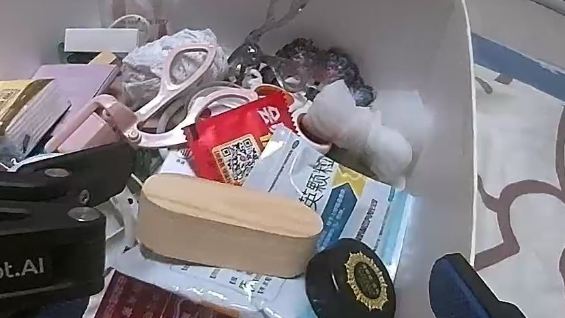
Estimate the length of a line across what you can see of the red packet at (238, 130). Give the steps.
Physical span ≈ 3.3 cm
Endpoints: (231, 110), (252, 167)
Span in the image = sqrt((252 - 231)^2 + (167 - 110)^2) = 61 px
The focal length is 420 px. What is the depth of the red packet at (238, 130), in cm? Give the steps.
Distance from the camera = focal length * physical span / span in the image = 420 * 3.3 / 61 = 22.7 cm
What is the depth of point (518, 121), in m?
0.305
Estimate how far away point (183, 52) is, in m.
0.258
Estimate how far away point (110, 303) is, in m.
0.185
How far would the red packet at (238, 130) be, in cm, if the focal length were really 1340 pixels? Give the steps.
Distance from the camera = focal length * physical span / span in the image = 1340 * 3.3 / 61 = 72.5 cm
